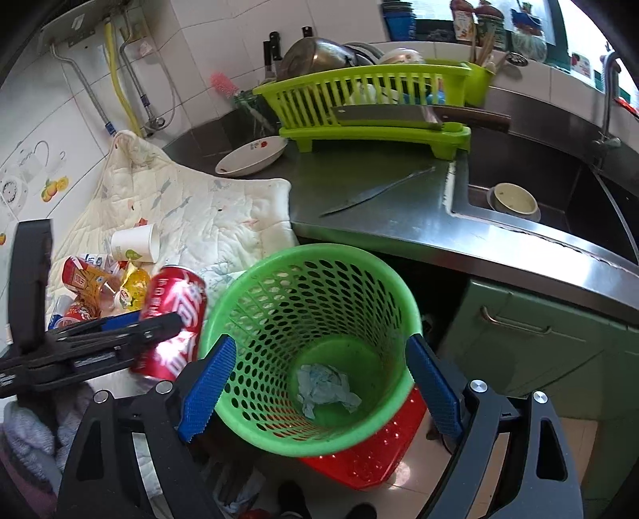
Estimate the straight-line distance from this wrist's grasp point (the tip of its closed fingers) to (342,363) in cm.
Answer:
36.6

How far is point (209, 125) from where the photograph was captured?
622 mm

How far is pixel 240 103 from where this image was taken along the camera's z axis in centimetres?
58.5

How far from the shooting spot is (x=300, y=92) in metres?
0.37

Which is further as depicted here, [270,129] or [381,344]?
[270,129]

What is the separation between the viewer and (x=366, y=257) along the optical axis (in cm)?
31.3

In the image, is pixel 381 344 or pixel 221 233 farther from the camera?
pixel 381 344

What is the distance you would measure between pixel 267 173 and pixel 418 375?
18.96 inches

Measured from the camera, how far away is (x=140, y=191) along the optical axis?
0.50m

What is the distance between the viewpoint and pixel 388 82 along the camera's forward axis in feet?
0.97

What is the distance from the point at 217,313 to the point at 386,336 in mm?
252

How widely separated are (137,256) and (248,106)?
1.799ft

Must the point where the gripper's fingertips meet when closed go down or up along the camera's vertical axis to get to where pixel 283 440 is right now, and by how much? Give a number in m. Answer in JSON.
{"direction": "down", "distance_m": 0.134}

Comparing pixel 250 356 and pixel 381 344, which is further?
pixel 381 344

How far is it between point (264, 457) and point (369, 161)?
104.4cm

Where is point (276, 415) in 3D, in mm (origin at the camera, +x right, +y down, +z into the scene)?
(-62, 212, 314)

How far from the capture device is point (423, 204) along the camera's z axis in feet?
1.01

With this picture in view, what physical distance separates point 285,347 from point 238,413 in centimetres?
21.8

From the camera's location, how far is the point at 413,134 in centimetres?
34.4

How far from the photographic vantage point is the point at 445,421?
0.218 feet

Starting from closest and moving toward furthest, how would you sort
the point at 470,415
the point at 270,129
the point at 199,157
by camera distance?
1. the point at 470,415
2. the point at 270,129
3. the point at 199,157

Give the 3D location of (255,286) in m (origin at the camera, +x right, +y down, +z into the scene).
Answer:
(-0.095, 0.021, 0.356)

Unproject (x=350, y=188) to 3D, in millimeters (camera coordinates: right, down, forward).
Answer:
(50, -130, 369)

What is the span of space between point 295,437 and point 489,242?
1.038ft

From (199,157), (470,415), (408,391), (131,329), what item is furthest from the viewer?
(199,157)

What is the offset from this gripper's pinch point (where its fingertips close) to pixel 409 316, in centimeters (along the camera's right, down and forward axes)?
(9.7, 1.2, 12.1)

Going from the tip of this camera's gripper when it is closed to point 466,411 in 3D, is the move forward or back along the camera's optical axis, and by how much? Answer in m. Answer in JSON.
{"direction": "back", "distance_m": 0.068}
